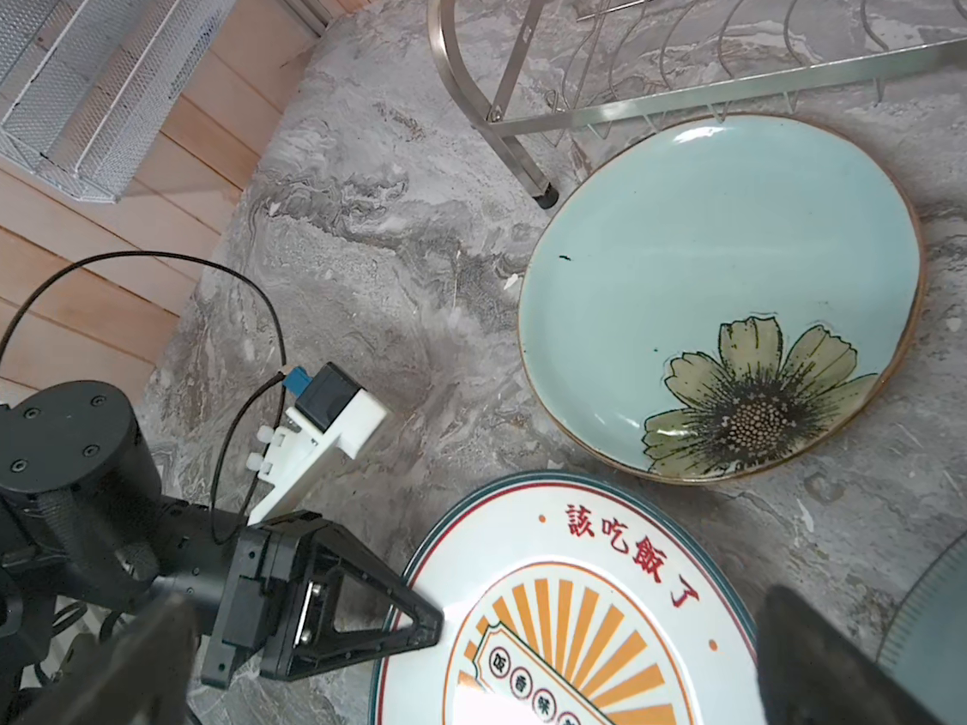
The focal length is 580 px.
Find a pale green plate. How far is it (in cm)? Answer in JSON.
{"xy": [727, 282], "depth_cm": 30.7}
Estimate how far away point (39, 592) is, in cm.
26.4
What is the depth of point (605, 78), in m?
0.448
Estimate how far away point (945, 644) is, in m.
0.195
